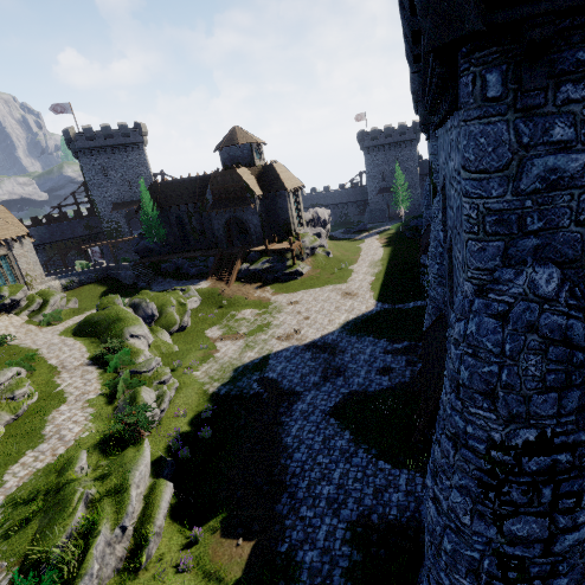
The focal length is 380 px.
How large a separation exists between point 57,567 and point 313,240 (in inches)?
1563

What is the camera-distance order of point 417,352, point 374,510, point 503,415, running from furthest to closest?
1. point 417,352
2. point 374,510
3. point 503,415

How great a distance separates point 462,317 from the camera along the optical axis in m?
7.10

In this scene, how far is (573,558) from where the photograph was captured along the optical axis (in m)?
7.04

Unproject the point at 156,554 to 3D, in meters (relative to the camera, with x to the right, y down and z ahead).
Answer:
(-4.76, 9.32, 13.57)

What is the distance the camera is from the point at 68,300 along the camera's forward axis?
3832 centimetres

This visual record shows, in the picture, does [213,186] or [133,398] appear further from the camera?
[213,186]

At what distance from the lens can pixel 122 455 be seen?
16375 millimetres

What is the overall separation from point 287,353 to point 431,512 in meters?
18.8

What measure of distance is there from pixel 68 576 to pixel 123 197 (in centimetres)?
6334

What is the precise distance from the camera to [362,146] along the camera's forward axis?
2823 inches

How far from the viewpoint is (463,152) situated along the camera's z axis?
6.31 metres

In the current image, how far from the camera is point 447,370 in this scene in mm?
7915

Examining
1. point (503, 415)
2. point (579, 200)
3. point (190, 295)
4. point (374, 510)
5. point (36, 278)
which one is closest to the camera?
point (579, 200)

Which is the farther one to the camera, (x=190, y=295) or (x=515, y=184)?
(x=190, y=295)

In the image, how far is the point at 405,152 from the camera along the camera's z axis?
7020cm

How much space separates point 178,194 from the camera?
51.7 metres

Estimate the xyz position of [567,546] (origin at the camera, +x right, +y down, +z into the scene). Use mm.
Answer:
(5419, 5000, 6887)

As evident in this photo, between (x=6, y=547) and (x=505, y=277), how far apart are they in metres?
17.0

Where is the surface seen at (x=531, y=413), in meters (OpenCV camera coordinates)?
(4.23, 2.15, 6.33)

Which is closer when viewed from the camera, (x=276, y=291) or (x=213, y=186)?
(x=276, y=291)

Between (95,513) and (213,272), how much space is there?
32.3m

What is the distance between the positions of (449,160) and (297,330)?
2228 cm
